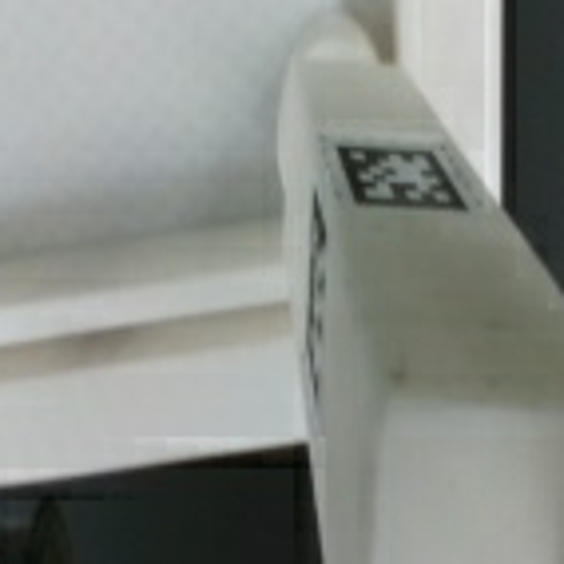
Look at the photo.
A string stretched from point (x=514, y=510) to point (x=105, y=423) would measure 15.5 centimeters.
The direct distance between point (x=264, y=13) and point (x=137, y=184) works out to 5.4 centimeters.
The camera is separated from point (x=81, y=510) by 24.2 centimeters.
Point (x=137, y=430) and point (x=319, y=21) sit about 9.2 centimeters from each other.
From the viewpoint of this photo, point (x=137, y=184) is 21.1 centimeters away.
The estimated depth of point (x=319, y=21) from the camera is 19.3 centimeters.
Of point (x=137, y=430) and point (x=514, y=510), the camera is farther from point (x=137, y=430).
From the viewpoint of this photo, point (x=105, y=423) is 19.9 centimeters away.
